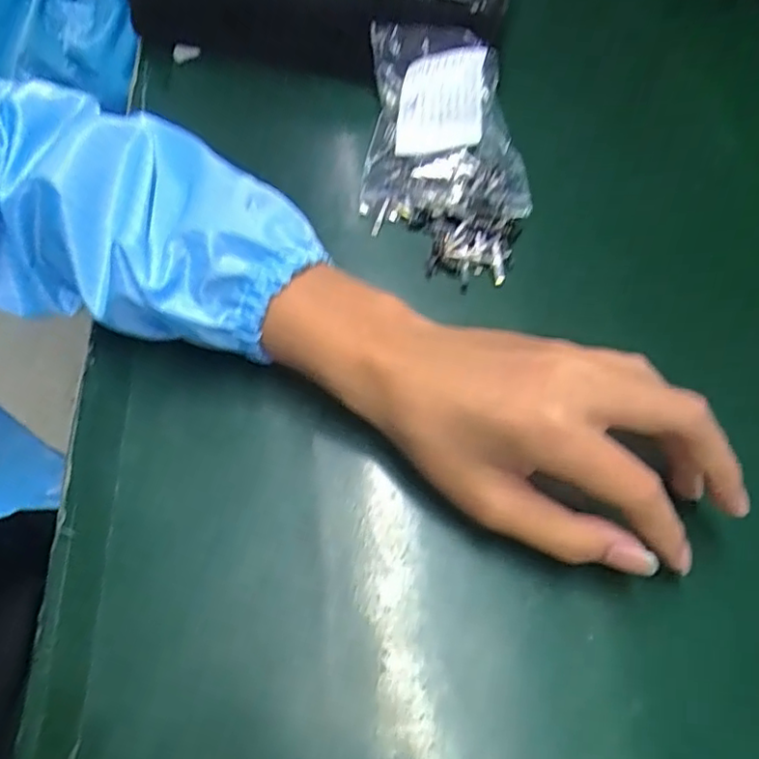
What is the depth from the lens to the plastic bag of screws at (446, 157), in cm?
37.5
